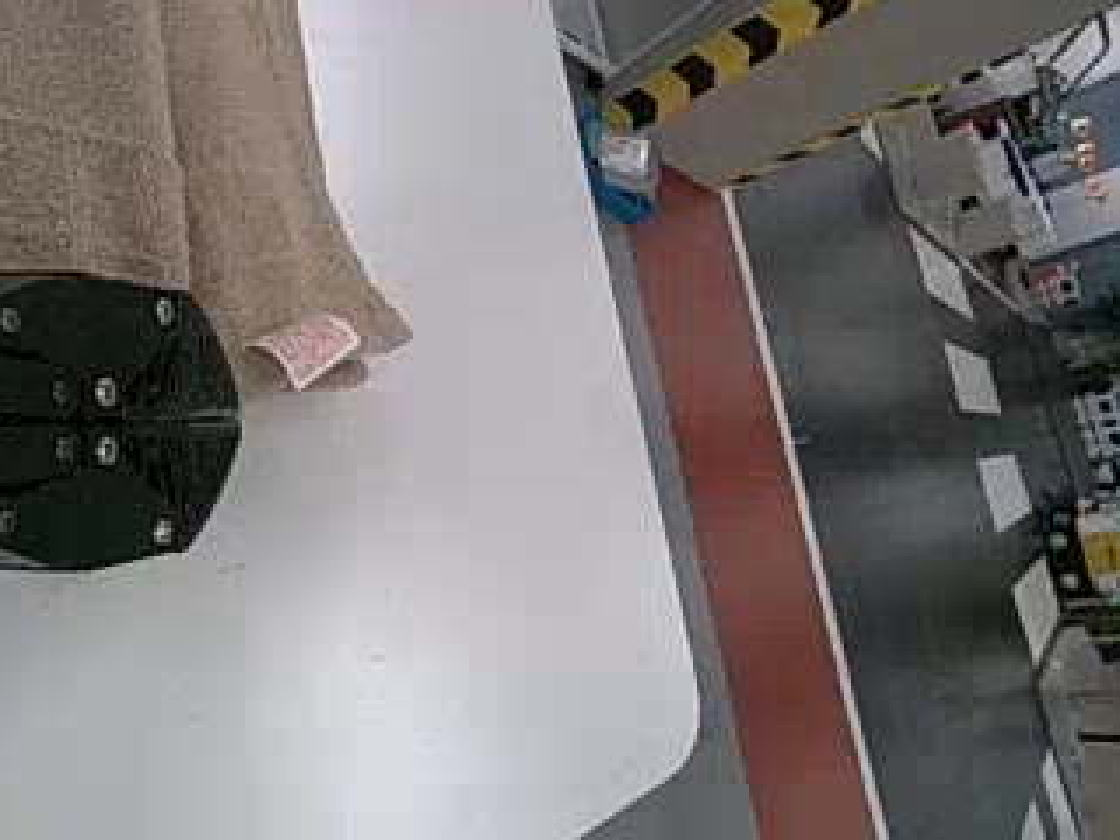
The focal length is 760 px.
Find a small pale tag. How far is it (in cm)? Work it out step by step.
Location: (316, 341)
Opposite edges: (292, 325), (327, 373)
Size in the image = √((327 - 292)² + (373 - 325)²) = 59 px
Physical size ≈ 2.0 cm
Depth = focal length × physical size / size in the image = 760 × 2.0 / 59 = 25.8 cm
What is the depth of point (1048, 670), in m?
5.499
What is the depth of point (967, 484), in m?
5.183
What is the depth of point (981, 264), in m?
8.782
